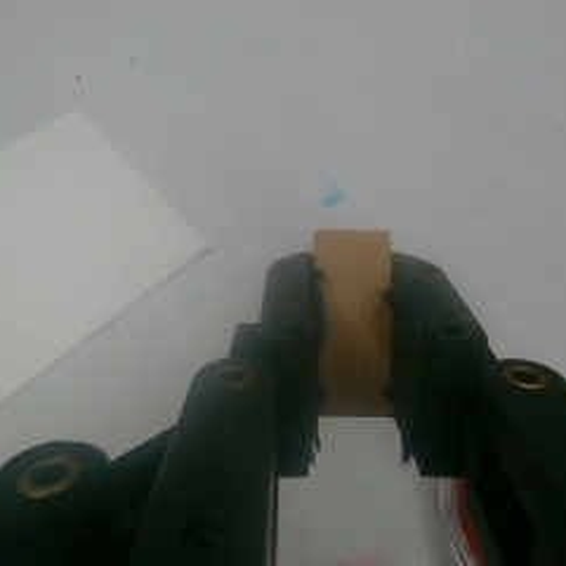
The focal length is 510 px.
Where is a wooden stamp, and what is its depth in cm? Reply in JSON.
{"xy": [352, 312], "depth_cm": 9.9}
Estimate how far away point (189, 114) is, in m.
0.248
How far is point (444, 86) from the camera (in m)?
0.266
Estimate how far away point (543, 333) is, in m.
0.204
